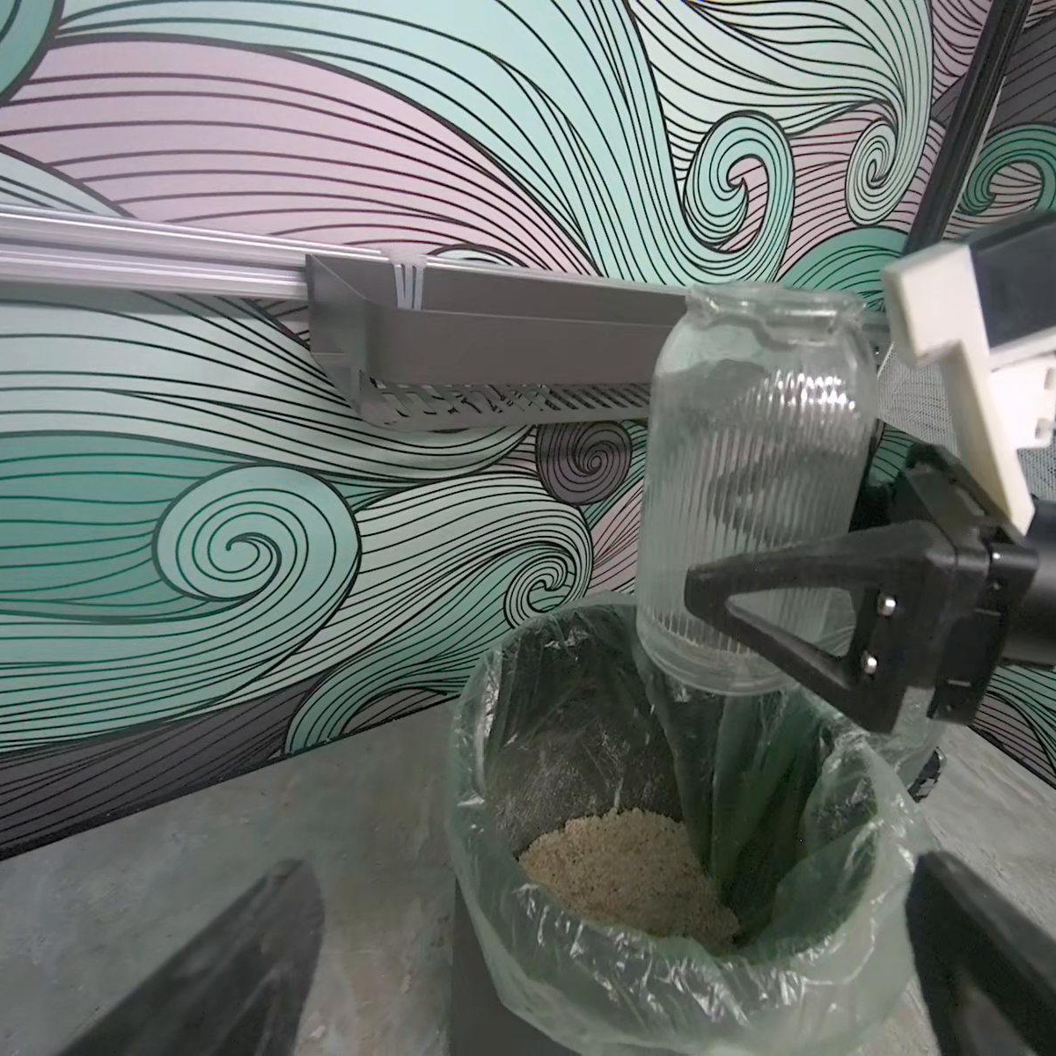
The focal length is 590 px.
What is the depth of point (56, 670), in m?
0.411
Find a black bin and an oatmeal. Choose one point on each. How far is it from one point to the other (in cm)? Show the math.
Black bin: at (692, 987), depth ≈ 19.4 cm
Oatmeal: at (621, 869), depth ≈ 41.5 cm
Difference across the image ≈ 8.1 cm
Depth difference = 41.5 - 19.4 = 22.1 cm
Distance = sqrt(difference across the image^2 + depth difference^2) = sqrt(8.1^2 + 22.1^2) = 23.5 cm
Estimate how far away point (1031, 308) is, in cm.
18.1
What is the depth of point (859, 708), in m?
0.206
